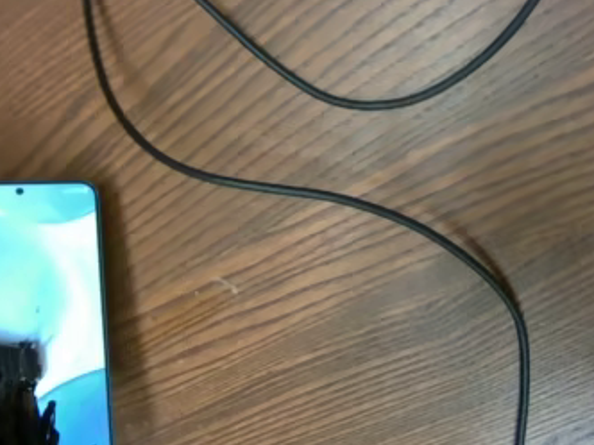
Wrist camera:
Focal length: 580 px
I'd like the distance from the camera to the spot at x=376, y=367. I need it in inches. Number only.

12.4

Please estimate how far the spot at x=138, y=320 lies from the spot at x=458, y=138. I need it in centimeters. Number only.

21.3

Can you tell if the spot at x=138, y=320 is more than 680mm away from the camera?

no

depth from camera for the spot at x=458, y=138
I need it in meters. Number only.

0.281

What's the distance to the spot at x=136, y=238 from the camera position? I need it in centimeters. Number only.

34.6

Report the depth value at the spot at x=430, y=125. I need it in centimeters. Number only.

28.4

